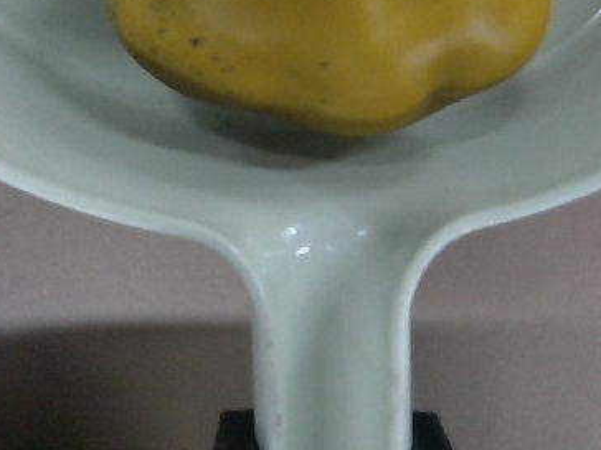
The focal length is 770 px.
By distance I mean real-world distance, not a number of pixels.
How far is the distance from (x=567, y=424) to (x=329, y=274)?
12.8 centimetres

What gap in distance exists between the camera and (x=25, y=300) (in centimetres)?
22.0

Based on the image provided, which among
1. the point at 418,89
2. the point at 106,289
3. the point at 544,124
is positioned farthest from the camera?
the point at 106,289

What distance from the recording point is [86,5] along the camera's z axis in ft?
0.607

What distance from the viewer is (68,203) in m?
0.146

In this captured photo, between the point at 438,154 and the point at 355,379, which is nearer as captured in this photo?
the point at 355,379

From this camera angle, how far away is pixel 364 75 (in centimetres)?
13.9

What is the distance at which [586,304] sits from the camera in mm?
231

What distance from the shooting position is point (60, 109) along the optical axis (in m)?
0.175

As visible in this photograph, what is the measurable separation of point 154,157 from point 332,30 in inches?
2.25

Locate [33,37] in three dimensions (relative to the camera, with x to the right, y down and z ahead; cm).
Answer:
(-6.5, -4.6, 18.3)

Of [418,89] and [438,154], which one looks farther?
[438,154]

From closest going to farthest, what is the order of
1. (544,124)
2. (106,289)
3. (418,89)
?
(418,89)
(544,124)
(106,289)

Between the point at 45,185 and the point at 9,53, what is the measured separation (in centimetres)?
5.1

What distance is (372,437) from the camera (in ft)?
0.476

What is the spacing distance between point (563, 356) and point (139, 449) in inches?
5.17

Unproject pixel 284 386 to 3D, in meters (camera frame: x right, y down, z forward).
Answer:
(-0.003, 0.031, 0.148)

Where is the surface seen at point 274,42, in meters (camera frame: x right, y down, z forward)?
(-0.005, -0.033, 0.137)

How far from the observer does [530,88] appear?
0.190 m

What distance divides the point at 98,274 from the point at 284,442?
0.313 ft

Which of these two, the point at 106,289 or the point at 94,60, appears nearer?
the point at 94,60

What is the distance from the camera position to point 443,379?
0.236m

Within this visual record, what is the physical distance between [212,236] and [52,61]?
6.8 centimetres
